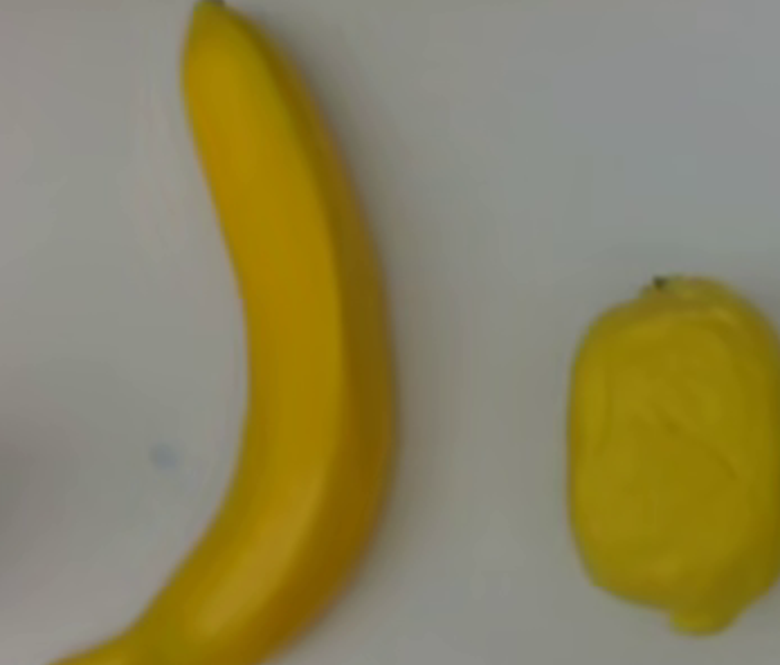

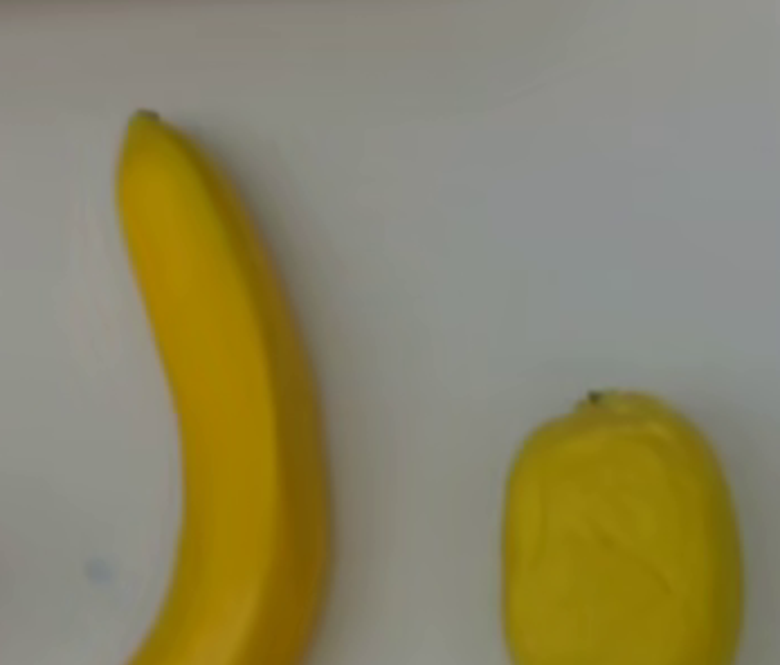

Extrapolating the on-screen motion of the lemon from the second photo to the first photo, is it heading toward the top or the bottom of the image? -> the top
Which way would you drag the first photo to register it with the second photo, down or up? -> down
